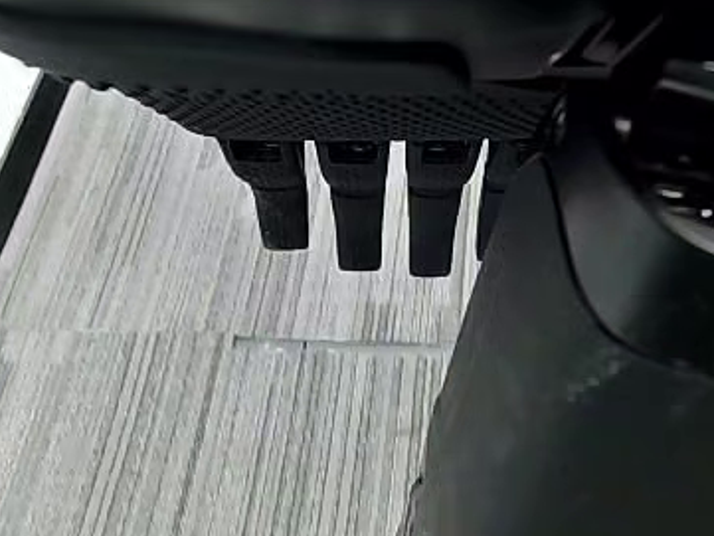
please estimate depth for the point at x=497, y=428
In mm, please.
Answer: 68mm
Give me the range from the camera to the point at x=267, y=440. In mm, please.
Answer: 524mm
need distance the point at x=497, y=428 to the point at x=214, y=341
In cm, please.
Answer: 53.3cm
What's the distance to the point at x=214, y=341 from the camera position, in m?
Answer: 0.578m
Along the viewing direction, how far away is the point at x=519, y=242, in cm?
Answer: 6.4cm
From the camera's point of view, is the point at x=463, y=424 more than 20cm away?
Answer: no
